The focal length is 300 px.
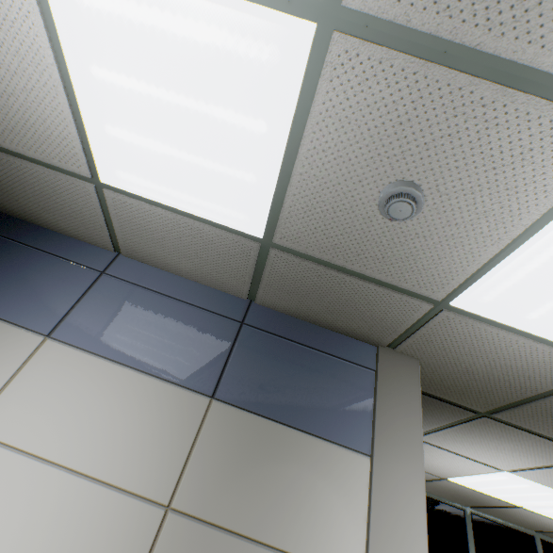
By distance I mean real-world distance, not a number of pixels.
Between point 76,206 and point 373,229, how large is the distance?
5.80ft

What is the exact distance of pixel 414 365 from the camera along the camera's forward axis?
2.07 metres

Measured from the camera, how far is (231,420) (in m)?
1.65

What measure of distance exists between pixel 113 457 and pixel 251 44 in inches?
72.0

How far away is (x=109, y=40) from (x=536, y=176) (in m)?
1.60

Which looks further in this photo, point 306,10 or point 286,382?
point 286,382

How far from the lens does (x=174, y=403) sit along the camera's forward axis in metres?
1.64

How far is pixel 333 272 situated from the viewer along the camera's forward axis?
1678mm

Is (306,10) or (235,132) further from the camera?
(235,132)

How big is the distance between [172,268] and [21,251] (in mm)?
1000

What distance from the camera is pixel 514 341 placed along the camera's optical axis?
67.3 inches

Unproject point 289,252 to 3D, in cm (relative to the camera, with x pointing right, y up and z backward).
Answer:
(7, 13, -167)

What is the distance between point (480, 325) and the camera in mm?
1685

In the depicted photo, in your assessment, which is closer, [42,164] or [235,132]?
[235,132]

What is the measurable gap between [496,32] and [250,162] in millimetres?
877

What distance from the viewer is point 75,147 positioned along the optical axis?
1.49 meters

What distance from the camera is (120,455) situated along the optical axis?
145 centimetres

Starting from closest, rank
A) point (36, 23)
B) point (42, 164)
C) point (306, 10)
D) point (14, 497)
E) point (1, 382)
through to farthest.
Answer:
point (306, 10) < point (36, 23) < point (14, 497) < point (1, 382) < point (42, 164)

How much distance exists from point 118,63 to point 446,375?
2.56 meters

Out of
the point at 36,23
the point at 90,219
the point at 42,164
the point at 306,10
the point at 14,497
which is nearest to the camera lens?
the point at 306,10

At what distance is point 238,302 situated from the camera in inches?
82.4

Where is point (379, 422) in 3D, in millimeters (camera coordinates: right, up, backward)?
(594, -846, -1791)

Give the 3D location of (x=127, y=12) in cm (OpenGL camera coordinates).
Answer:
(-51, 90, -99)
